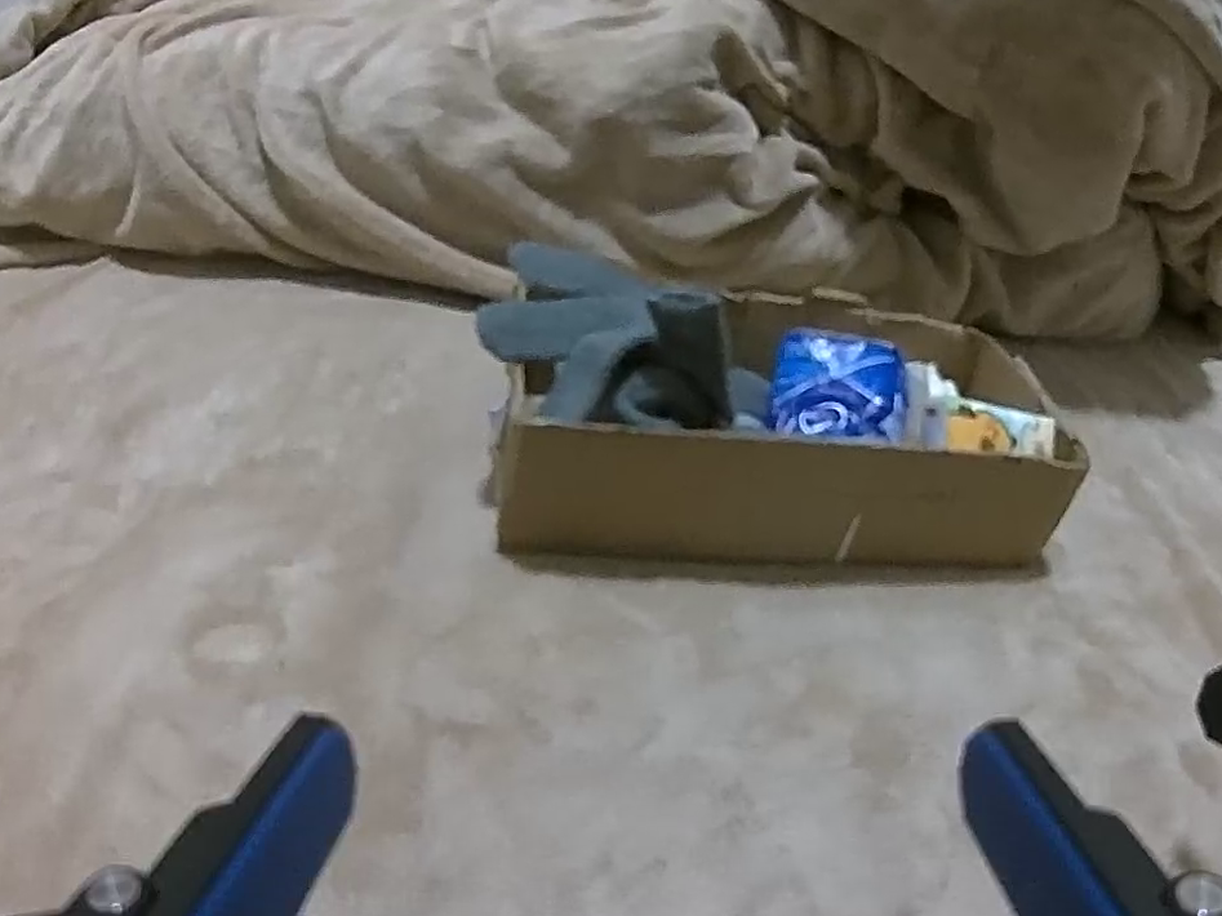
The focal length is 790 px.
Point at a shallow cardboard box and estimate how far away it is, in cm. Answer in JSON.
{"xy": [746, 498], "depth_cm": 30.3}
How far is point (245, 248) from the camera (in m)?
0.471
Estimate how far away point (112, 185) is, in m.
0.443
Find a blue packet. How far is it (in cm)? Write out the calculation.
Pixel: (832, 381)
Edges: (772, 380), (905, 388)
Apparent span = sqrt((905 - 772)^2 + (388 - 380)^2) = 133 px
Real span: about 5.9 cm
Distance from the camera = focal length * real span / apparent span = 790 * 5.9 / 133 = 35.0 cm
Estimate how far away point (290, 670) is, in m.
0.253
